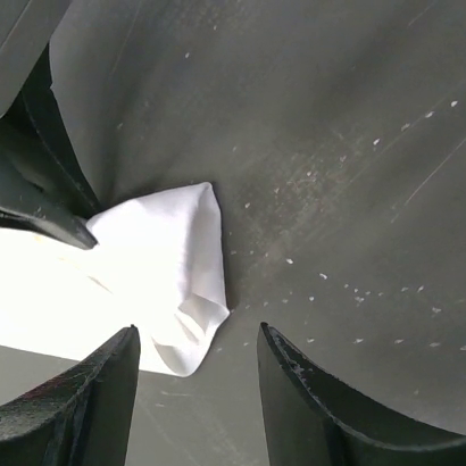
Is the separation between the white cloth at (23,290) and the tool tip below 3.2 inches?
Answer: No
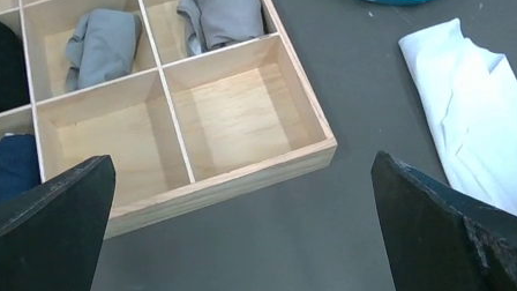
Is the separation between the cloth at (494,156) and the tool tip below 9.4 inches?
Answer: No
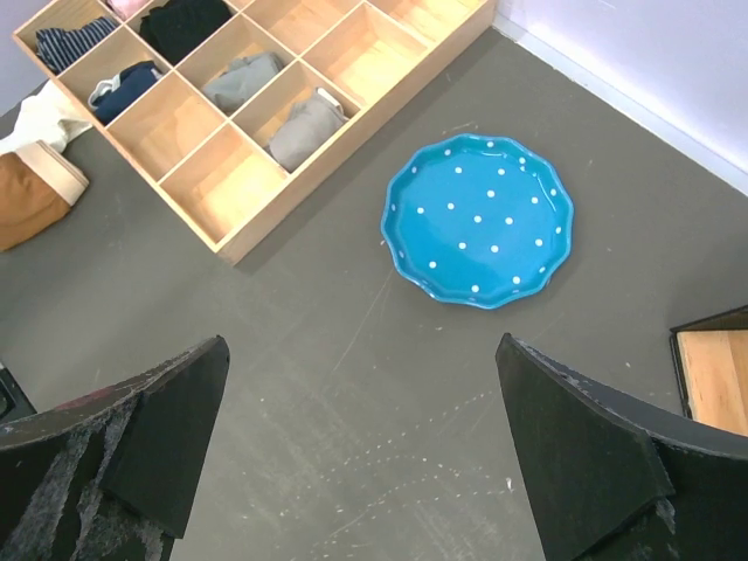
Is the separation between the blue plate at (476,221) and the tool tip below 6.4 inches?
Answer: No
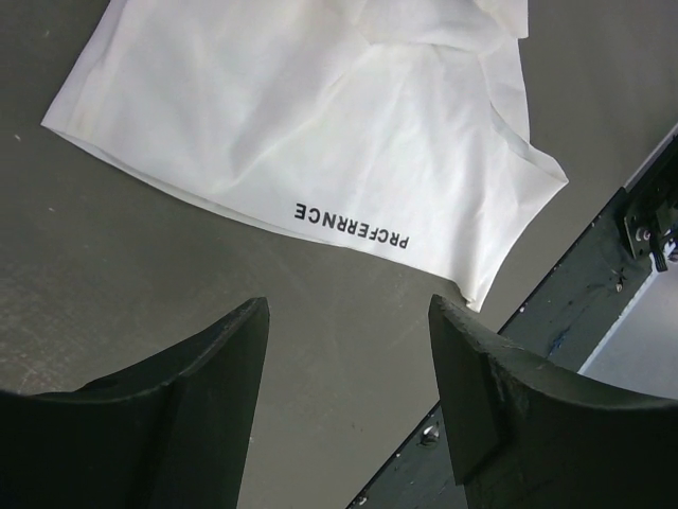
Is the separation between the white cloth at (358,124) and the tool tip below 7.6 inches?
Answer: Yes
